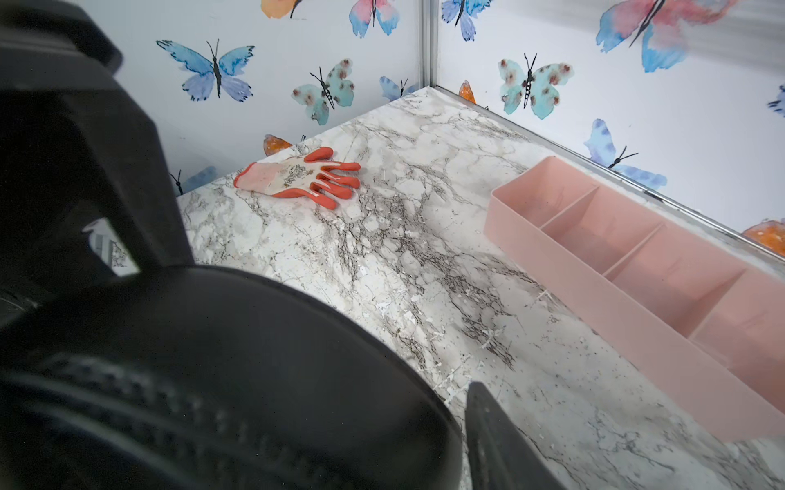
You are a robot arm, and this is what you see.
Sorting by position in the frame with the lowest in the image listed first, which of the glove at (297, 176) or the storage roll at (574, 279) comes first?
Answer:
the storage roll
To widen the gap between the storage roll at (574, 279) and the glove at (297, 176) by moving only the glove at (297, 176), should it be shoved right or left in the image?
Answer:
left
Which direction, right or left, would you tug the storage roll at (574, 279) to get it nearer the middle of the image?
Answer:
left
